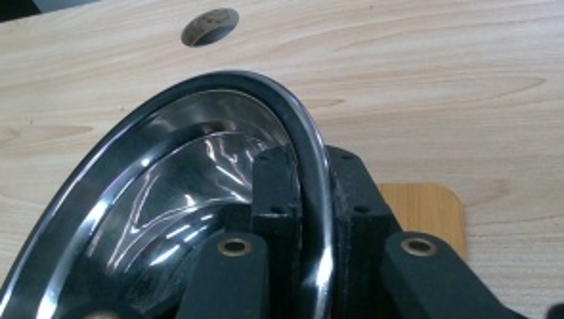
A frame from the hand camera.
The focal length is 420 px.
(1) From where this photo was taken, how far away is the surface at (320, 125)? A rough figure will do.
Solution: 0.23 metres
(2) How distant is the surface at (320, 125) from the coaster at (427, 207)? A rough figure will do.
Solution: 0.08 metres
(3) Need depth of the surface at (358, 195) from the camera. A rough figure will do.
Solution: 0.08 metres
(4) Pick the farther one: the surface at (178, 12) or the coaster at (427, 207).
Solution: the surface at (178, 12)
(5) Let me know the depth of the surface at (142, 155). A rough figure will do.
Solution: 0.18 metres
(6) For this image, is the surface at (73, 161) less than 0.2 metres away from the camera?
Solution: no
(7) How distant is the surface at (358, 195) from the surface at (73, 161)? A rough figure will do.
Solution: 0.24 metres
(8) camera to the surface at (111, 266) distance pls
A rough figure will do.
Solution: 0.17 metres
